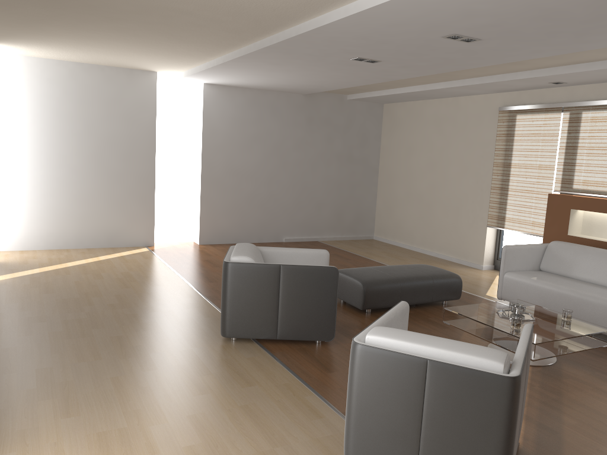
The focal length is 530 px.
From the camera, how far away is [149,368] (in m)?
3.61

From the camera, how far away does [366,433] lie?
2.46m

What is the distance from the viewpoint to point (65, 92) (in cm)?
717

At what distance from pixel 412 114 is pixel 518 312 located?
5.32 metres

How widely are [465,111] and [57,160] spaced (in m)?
5.90

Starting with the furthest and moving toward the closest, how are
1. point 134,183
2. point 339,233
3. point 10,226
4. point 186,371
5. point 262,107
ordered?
point 339,233
point 262,107
point 134,183
point 10,226
point 186,371

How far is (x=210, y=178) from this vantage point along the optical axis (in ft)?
27.2

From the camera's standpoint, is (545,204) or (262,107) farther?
(262,107)

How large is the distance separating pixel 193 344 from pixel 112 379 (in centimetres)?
79

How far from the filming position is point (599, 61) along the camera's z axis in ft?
17.1

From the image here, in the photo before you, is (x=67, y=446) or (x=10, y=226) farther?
(x=10, y=226)

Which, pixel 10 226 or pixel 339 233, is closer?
pixel 10 226

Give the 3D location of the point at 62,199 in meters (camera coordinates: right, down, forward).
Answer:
(-3.37, -0.39, 7.34)

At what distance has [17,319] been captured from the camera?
14.6ft

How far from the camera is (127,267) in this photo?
6552 millimetres

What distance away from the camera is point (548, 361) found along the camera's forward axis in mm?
4127

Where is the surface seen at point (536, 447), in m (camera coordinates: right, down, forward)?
(1.27, 1.20, 2.87)

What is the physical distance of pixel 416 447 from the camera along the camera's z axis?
236cm

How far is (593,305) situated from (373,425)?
10.8 feet

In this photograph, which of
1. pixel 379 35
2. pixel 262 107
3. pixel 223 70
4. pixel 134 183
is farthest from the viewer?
pixel 262 107

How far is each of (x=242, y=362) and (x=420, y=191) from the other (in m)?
5.75

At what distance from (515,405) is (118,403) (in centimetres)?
220

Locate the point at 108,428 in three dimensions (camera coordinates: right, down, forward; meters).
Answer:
(-1.05, 1.08, 2.82)
